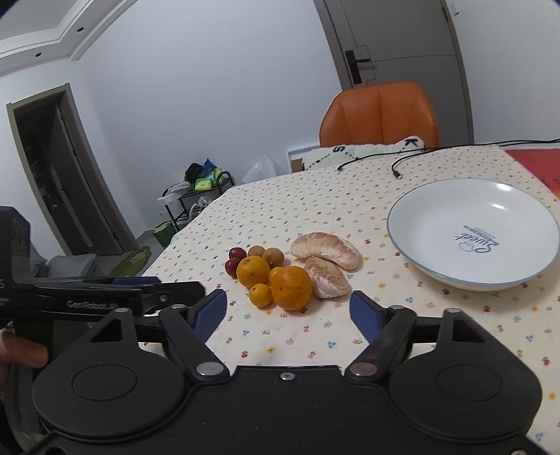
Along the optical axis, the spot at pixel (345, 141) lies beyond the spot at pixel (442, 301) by 2.5 feet.
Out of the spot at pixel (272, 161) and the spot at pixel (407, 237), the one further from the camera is the spot at pixel (272, 161).
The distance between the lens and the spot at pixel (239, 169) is 6.5 feet.
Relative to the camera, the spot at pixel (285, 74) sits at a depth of 5.0 feet.
